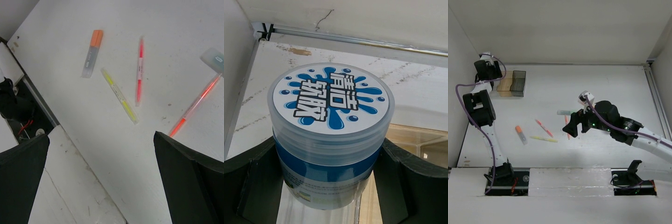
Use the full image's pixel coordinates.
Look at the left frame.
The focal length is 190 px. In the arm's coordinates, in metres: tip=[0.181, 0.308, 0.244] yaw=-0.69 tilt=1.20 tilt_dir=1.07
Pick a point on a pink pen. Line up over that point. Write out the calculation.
Pink pen: at (139, 70)
Where the gripper would land: (155, 153)
Gap right in the image ≈ -0.017 m
Gap up in the image ≈ 0.168 m
Image right, in the arm's axes = (cos(yaw), sin(yaw)) = (cos(-0.69), sin(-0.69)) = (0.771, -0.637)
Image up, in the arm's axes = (-sin(yaw), cos(yaw)) = (0.637, 0.771)
Move = gap right * image right + gap up * image up = -0.017 * (0.771, -0.637) + 0.168 * (0.637, 0.771) = (0.094, 0.140) m
New position = tip + move = (0.181, 0.308) + (0.094, 0.140) = (0.275, 0.448) m
Distance to move = sqrt(0.094^2 + 0.140^2) = 0.169 m
Lined up before the move (within 0.02 m)? 0.169 >= 0.02, so no
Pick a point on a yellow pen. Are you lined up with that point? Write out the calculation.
Yellow pen: at (120, 95)
Where the gripper would land: (155, 153)
Gap right in the image ≈ -0.063 m
Gap up in the image ≈ 0.120 m
Image right, in the arm's axes = (cos(yaw), sin(yaw)) = (cos(-0.69), sin(-0.69)) = (0.771, -0.637)
Image up, in the arm's axes = (-sin(yaw), cos(yaw)) = (0.637, 0.771)
Move = gap right * image right + gap up * image up = -0.063 * (0.771, -0.637) + 0.120 * (0.637, 0.771) = (0.028, 0.133) m
New position = tip + move = (0.181, 0.308) + (0.028, 0.133) = (0.209, 0.441) m
Distance to move = sqrt(0.028^2 + 0.133^2) = 0.136 m
Lined up (within 0.02 m)? 0.136 >= 0.02, so no
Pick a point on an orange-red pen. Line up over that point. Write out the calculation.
Orange-red pen: at (195, 106)
Where the gripper would land: (155, 153)
Gap right in the image ≈ 0.078 m
Gap up in the image ≈ 0.077 m
Image right, in the arm's axes = (cos(yaw), sin(yaw)) = (cos(-0.69), sin(-0.69)) = (0.771, -0.637)
Image up, in the arm's axes = (-sin(yaw), cos(yaw)) = (0.637, 0.771)
Move = gap right * image right + gap up * image up = 0.078 * (0.771, -0.637) + 0.077 * (0.637, 0.771) = (0.109, 0.010) m
New position = tip + move = (0.181, 0.308) + (0.109, 0.010) = (0.290, 0.318) m
Distance to move = sqrt(0.109^2 + 0.010^2) = 0.109 m
Lined up before the move (within 0.02 m)? 0.109 >= 0.02, so no
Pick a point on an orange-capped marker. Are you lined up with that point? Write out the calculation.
Orange-capped marker: at (93, 58)
Where the gripper would land: (155, 153)
Gap right in the image ≈ -0.125 m
Gap up in the image ≈ 0.224 m
Image right, in the arm's axes = (cos(yaw), sin(yaw)) = (cos(-0.69), sin(-0.69)) = (0.771, -0.637)
Image up, in the arm's axes = (-sin(yaw), cos(yaw)) = (0.637, 0.771)
Move = gap right * image right + gap up * image up = -0.125 * (0.771, -0.637) + 0.224 * (0.637, 0.771) = (0.046, 0.252) m
New position = tip + move = (0.181, 0.308) + (0.046, 0.252) = (0.227, 0.560) m
Distance to move = sqrt(0.046^2 + 0.252^2) = 0.256 m
Lined up (within 0.02 m)? 0.256 >= 0.02, so no
